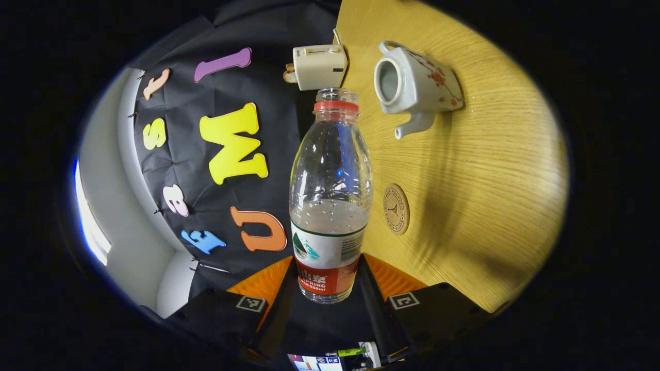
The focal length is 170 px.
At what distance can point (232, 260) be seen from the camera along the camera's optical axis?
32.37 inches

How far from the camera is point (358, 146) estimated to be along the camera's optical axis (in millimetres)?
98

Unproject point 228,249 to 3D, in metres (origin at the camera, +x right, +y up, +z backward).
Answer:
(-0.606, -0.414, -0.797)

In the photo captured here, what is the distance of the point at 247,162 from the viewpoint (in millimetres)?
612

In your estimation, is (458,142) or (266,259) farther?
(266,259)

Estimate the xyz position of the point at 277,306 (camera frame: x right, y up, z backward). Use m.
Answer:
(-0.029, -0.074, -0.065)

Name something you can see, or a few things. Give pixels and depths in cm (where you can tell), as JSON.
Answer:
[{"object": "open teapot", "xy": [415, 84]}, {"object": "tilted bottle", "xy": [330, 196], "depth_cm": 9.6}]

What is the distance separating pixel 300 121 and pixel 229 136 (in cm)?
31.2

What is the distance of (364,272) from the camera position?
11.0 centimetres

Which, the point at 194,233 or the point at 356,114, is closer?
the point at 356,114

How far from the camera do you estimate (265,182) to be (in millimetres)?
651

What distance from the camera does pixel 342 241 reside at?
10.0 cm

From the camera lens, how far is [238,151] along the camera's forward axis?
594mm

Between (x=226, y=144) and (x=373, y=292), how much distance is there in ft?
2.43

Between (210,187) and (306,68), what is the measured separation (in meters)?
0.71

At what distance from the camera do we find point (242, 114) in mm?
547

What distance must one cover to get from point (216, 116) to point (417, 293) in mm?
841

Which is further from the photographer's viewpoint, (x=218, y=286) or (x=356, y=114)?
(x=218, y=286)
